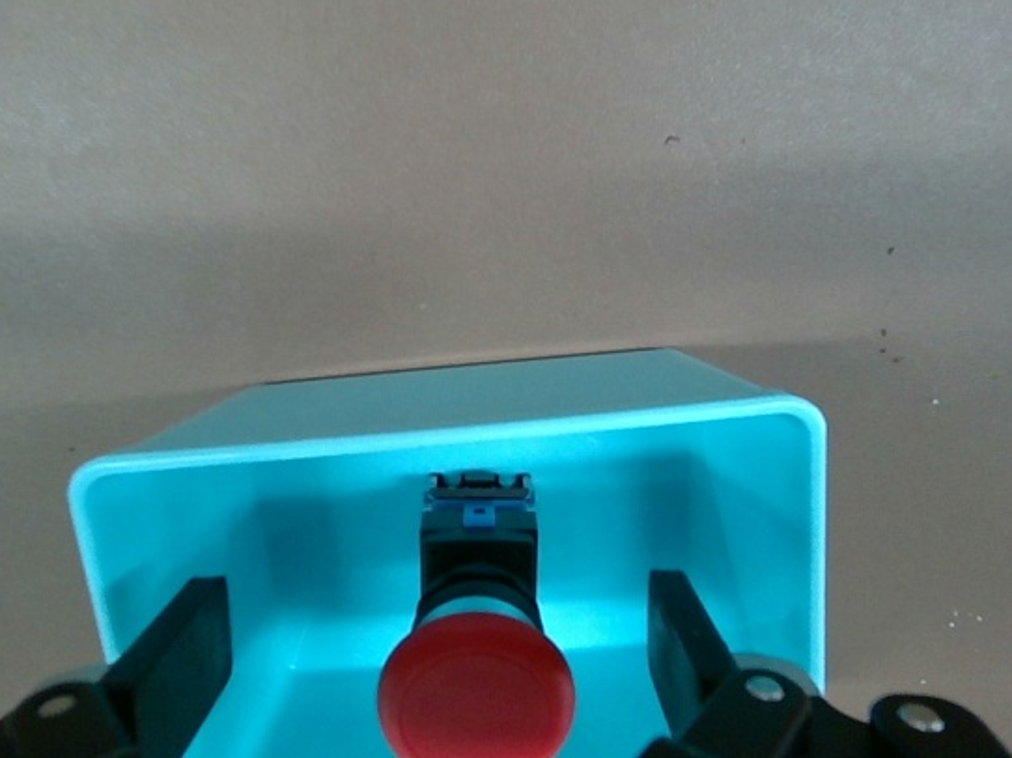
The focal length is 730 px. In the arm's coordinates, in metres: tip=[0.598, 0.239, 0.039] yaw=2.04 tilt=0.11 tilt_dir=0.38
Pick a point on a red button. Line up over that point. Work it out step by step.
Red button: pixel (475, 684)
Spot straight below the gripper: (442, 591)
Error right in the image ≈ 0.008 m
Error up in the image ≈ 0.000 m
Image right, in the arm's axes = (cos(yaw), sin(yaw)) = (cos(2.04), sin(2.04)) = (-0.452, 0.892)
Image up, in the arm's axes = (-sin(yaw), cos(yaw)) = (-0.892, -0.452)
Move = error right × image right + error up × image up = 0.008 × (-0.452, 0.892) + 0.000 × (-0.892, -0.452) = (-0.004, 0.007) m
Goal = tip + move = (0.598, 0.239) + (-0.004, 0.007) = (0.594, 0.246) m
Distance to move = √((-0.004)² + 0.007²) = 0.008 m
Already lined up (within 0.02 m)? 0.008 < 0.02, so yes
